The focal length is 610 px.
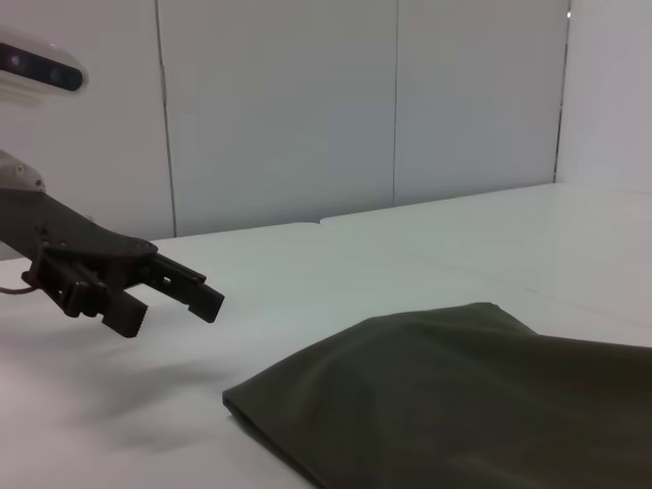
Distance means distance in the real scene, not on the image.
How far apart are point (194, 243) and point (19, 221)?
0.39 metres

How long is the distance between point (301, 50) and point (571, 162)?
2.018 ft

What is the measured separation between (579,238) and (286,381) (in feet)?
1.81

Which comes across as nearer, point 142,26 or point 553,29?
point 142,26

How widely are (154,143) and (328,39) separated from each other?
0.31 m

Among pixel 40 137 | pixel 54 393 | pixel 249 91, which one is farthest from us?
pixel 249 91

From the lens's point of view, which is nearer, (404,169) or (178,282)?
(178,282)

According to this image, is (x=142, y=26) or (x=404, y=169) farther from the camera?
(x=404, y=169)

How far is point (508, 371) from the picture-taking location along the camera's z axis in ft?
1.43

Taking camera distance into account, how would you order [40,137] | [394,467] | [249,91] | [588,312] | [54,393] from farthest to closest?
[249,91], [40,137], [588,312], [54,393], [394,467]

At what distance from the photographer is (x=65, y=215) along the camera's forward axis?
1.497 ft

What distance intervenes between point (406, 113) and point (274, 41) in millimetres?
274

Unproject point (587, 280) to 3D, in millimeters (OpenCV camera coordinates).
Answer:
(264, 36, 645)

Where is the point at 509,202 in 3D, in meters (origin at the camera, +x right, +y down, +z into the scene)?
(0.315, -0.078, 1.100)

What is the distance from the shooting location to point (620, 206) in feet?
3.41

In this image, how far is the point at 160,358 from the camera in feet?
1.55

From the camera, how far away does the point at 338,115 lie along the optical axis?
999 millimetres

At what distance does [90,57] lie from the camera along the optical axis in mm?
794

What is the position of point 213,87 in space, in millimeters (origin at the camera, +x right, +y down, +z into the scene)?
(-169, -227, 883)

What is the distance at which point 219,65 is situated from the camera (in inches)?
34.65

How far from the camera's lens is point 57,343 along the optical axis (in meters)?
0.50

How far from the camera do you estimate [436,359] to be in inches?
18.02

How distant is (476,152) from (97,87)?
68.1 cm
